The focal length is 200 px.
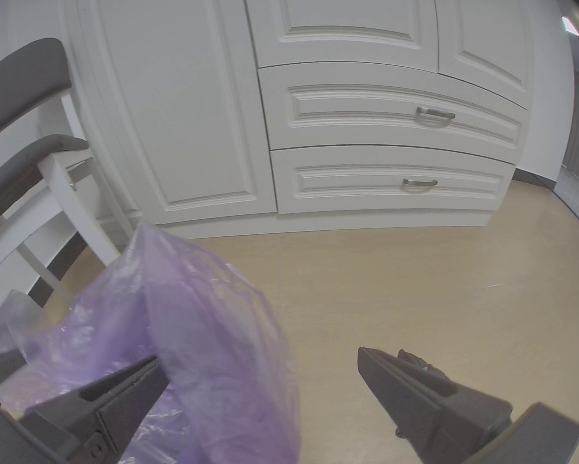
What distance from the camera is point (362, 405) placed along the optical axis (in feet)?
0.822

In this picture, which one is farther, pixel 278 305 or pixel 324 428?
pixel 278 305

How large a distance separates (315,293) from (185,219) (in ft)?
1.468

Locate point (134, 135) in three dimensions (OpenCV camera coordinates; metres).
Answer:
(-0.388, -0.265, 0.387)

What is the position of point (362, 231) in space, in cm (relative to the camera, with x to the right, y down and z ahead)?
(22.9, -0.5, 60.1)

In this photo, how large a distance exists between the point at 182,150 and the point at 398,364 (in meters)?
0.548

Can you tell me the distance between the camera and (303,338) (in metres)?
0.359

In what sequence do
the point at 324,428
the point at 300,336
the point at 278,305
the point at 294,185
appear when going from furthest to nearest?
1. the point at 294,185
2. the point at 278,305
3. the point at 300,336
4. the point at 324,428

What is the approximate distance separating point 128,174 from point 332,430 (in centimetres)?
77.5

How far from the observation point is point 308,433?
220 mm

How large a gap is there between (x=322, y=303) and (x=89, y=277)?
2.825 feet

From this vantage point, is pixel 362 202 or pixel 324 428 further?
pixel 362 202

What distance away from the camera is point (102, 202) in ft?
1.623

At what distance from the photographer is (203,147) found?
43.5cm

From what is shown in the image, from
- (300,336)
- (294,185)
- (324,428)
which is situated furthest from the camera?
(294,185)

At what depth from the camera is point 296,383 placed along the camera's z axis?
290 mm

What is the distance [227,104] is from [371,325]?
56.0cm

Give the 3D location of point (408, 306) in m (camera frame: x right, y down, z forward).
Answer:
(0.275, 0.160, 0.394)

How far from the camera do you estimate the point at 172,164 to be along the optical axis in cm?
45.4

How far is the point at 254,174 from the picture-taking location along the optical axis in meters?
0.487

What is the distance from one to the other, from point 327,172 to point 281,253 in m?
0.249

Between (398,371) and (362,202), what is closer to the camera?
(398,371)

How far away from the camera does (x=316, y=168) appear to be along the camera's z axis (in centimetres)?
47.6
